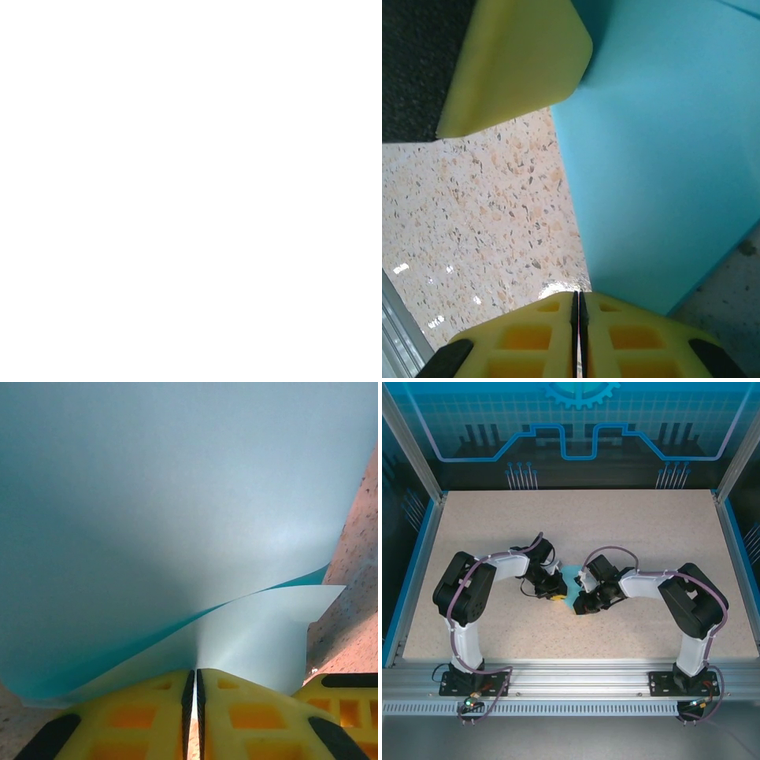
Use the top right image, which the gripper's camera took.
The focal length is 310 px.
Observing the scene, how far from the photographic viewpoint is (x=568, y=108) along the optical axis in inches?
3.46

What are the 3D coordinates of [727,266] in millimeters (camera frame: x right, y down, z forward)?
(35, 17, 68)

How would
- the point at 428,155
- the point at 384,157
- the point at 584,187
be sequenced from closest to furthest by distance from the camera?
the point at 584,187 < the point at 428,155 < the point at 384,157

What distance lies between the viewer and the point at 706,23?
0.061 metres

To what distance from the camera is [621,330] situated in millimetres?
71

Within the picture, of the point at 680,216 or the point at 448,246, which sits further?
the point at 448,246

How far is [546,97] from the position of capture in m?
0.070

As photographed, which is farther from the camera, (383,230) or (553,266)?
(383,230)

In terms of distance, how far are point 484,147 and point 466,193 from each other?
27mm

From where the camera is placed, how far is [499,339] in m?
0.064

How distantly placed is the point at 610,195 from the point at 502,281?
2.79 inches

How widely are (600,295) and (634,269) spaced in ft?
0.039

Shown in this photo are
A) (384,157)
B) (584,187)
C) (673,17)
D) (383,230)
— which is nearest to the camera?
(673,17)

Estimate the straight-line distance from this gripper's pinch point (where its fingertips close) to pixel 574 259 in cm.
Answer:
1.5

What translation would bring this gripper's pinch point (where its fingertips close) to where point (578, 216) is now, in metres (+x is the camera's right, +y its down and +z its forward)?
(0.000, -0.027, 0.001)

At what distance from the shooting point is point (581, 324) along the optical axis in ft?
0.263

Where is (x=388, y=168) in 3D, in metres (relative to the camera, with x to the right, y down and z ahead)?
(-0.111, -0.013, 0.188)

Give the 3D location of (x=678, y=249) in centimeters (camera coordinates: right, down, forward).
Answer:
(2.6, 1.5, 7.4)

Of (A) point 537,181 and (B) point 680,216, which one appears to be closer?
(B) point 680,216

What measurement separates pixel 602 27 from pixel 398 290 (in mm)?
229

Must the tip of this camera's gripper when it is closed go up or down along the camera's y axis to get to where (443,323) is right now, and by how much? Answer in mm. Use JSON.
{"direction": "down", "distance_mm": 45}

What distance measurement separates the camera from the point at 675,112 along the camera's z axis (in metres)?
0.069

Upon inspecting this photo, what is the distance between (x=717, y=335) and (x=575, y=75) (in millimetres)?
71

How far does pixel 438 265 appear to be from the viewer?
16.9 cm

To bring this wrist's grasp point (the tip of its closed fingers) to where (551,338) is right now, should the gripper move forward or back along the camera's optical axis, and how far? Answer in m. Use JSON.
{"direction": "back", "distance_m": 0.028}

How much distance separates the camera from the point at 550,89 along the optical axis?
2.71 inches
